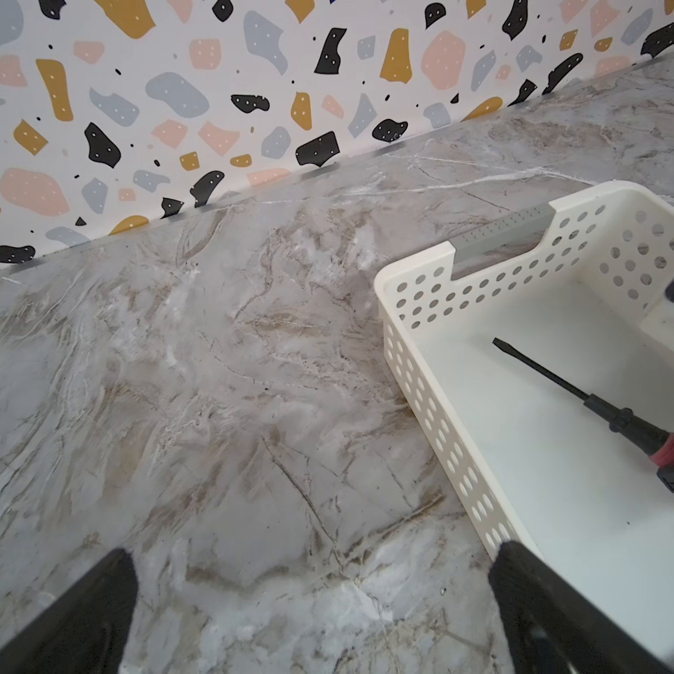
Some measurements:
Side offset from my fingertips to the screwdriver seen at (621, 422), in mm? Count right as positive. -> 189
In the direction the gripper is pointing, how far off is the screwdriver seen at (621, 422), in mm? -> 123
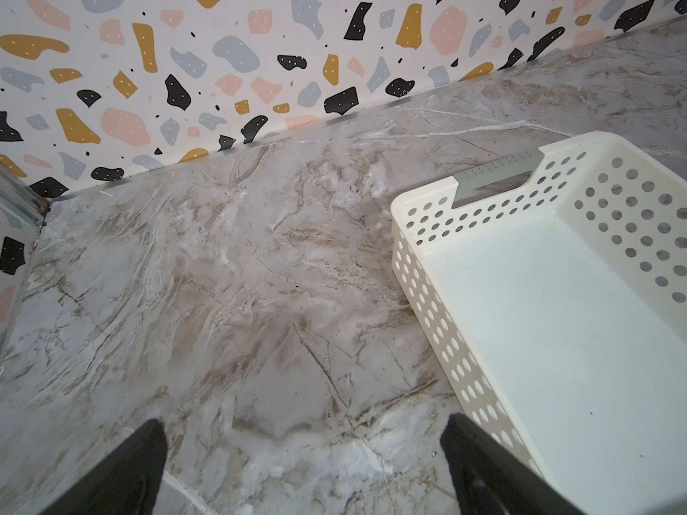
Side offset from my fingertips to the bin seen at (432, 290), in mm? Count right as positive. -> 100
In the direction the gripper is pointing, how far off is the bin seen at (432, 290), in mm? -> 127
